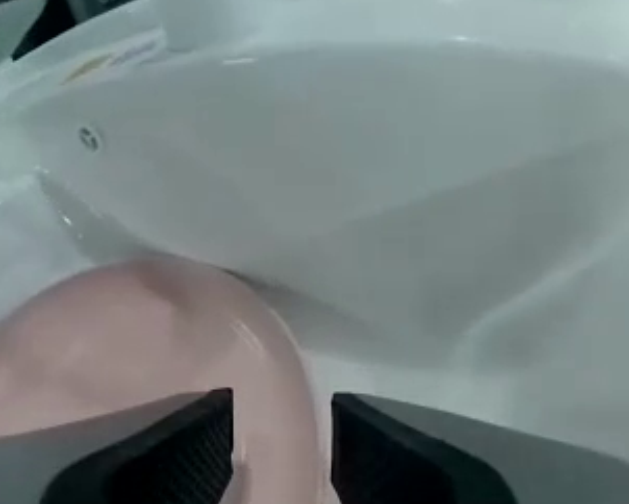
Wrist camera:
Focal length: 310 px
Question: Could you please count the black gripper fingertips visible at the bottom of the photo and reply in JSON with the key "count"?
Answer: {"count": 2}

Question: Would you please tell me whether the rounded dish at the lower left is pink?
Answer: Yes, the rounded dish is pink.

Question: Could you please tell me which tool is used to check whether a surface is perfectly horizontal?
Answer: A spirit level

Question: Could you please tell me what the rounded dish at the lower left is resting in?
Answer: The rounded dish is resting in a white sink.

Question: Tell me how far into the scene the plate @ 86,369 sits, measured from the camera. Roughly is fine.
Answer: 17 cm

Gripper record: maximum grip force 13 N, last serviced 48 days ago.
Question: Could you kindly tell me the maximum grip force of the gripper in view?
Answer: The gripper's maximum grip force is 13 N.

